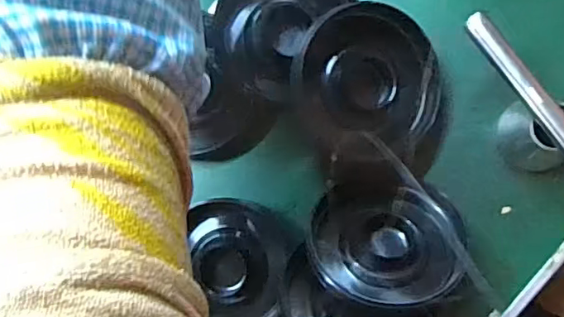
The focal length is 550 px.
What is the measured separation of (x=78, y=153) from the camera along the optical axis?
214mm

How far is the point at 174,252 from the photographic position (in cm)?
22.6

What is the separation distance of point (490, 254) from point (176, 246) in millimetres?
321

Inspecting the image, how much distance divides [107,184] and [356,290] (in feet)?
0.845

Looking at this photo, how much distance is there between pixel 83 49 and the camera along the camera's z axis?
234 mm

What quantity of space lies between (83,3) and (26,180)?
8.4 centimetres

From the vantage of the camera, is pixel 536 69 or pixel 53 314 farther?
pixel 536 69

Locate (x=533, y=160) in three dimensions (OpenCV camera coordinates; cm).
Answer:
(20.9, 0.2, 45.6)

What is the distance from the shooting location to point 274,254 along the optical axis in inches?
18.91

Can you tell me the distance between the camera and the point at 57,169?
8.19 inches

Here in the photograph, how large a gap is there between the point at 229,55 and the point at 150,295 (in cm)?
29.1

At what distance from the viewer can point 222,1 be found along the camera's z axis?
46.2cm

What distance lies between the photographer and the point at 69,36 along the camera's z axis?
23.1 cm

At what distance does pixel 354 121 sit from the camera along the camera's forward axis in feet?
1.485

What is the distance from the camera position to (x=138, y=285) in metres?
0.202

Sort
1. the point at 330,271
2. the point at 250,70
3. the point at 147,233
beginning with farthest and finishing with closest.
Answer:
1. the point at 250,70
2. the point at 330,271
3. the point at 147,233

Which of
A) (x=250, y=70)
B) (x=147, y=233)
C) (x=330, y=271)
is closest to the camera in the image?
(x=147, y=233)

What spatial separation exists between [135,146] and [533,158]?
353 mm

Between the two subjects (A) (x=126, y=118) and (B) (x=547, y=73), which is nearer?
(A) (x=126, y=118)

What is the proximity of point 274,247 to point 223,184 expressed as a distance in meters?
0.074

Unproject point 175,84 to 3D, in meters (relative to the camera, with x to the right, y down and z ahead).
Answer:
(-0.051, -0.034, 0.266)

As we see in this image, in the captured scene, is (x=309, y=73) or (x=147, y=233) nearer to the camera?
(x=147, y=233)

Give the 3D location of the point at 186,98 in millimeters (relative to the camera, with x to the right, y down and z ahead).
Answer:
(-50, -31, 289)
